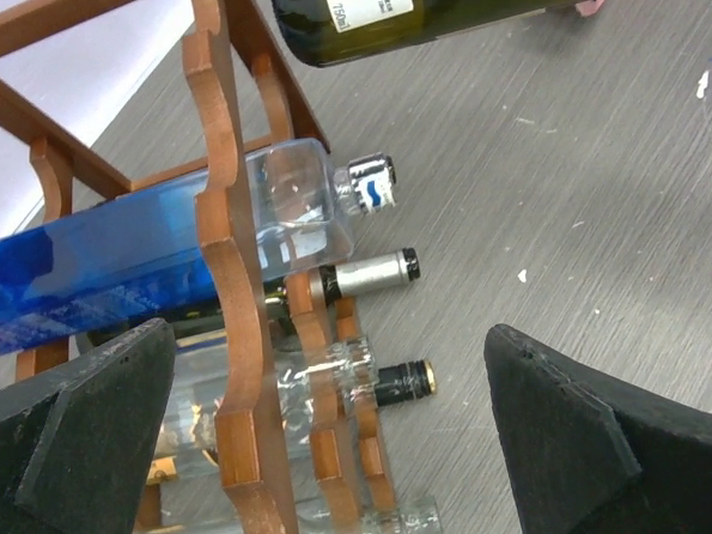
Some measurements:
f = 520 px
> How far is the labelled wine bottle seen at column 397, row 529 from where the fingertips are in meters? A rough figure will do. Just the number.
0.17
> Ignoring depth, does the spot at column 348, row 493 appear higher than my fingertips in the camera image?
no
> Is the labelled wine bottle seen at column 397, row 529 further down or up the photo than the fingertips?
down
